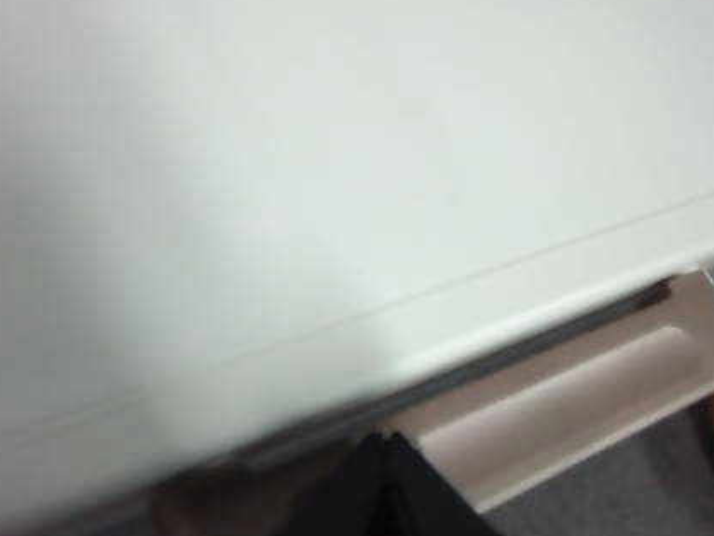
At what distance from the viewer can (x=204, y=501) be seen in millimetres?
126

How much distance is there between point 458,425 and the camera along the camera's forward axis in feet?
0.48

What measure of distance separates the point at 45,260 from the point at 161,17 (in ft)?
0.18

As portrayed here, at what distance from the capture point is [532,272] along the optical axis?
0.15 meters

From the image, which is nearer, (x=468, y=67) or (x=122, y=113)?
(x=122, y=113)

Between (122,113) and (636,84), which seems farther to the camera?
(636,84)

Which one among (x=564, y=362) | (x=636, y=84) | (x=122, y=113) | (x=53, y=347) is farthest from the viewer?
(x=636, y=84)

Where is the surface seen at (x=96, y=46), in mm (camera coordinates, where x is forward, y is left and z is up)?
(142, 46, 39)

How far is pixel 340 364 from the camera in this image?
0.420 ft

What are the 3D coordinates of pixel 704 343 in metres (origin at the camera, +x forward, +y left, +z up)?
(0.171, -0.078, -0.017)

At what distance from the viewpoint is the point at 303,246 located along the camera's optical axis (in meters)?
0.14

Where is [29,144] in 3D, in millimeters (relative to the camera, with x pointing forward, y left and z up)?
(130, 53, 20)

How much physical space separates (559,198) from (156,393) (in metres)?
0.09

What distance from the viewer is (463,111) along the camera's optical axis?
0.16 metres

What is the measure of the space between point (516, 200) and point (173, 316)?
0.07 meters

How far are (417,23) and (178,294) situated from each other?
0.273ft

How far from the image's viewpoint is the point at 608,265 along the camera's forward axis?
155 millimetres

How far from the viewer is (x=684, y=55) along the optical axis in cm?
19.2

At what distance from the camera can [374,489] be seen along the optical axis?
0.11 m

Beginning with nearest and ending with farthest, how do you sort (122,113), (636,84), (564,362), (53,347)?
1. (53,347)
2. (122,113)
3. (564,362)
4. (636,84)

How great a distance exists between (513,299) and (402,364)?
2.7 cm

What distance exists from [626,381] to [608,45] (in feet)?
0.26

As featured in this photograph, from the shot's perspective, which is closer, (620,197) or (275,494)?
(275,494)
